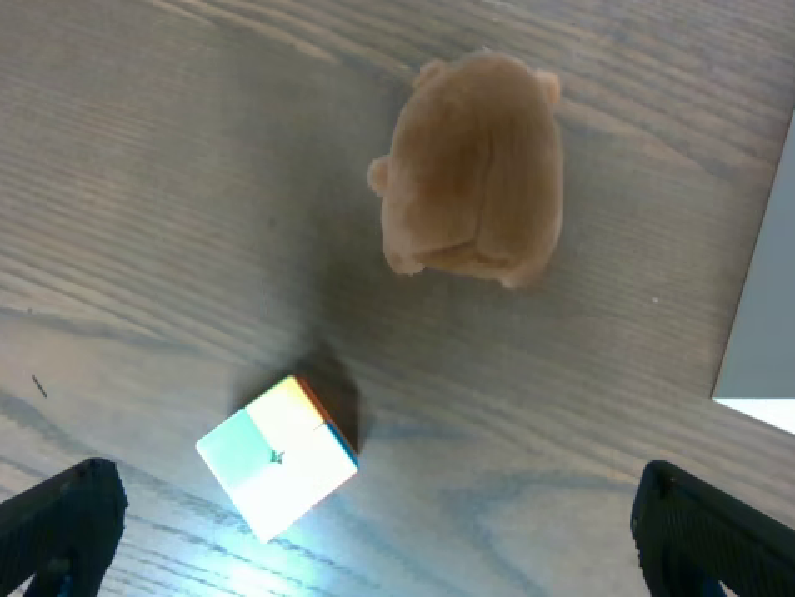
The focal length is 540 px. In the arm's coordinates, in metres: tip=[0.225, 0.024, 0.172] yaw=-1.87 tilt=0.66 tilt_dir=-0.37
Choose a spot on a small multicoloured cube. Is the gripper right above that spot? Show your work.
Small multicoloured cube: at (275, 452)
Where the gripper would land: (351, 443)
Error right in the image ≈ -0.031 m
Error up in the image ≈ -0.004 m
Image right, in the arm's axes = (cos(yaw), sin(yaw)) = (cos(-1.87), sin(-1.87)) = (-0.295, -0.956)
Image up, in the arm's axes = (-sin(yaw), cos(yaw)) = (0.956, -0.295)
Move = error right · image right + error up · image up = -0.031 · (-0.295, -0.956) + (-0.004) · (0.956, -0.295) = (0.005, 0.031) m
Target = tip + move = (0.225, 0.024) + (0.005, 0.031) = (0.230, 0.055) m
Length of the move = √(0.005² + 0.031²) = 0.031 m
Lined up (within 0.02 m)? 0.031 ≥ 0.02, so no
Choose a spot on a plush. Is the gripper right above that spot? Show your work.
Plush: at (464, 180)
Where the gripper would land: (351, 443)
Error right in the image ≈ 0.044 m
Error up in the image ≈ 0.107 m
Image right, in the arm's axes = (cos(yaw), sin(yaw)) = (cos(-1.87), sin(-1.87)) = (-0.295, -0.956)
Image up, in the arm's axes = (-sin(yaw), cos(yaw)) = (0.956, -0.295)
Move = error right · image right + error up · image up = 0.044 · (-0.295, -0.956) + 0.107 · (0.956, -0.295) = (0.089, -0.074) m
Target = tip + move = (0.225, 0.024) + (0.089, -0.074) = (0.314, -0.050) m
Length of the move = √(0.089² + (-0.074)²) = 0.116 m
Lined up (within 0.02 m)? 0.116 ≥ 0.02, so no
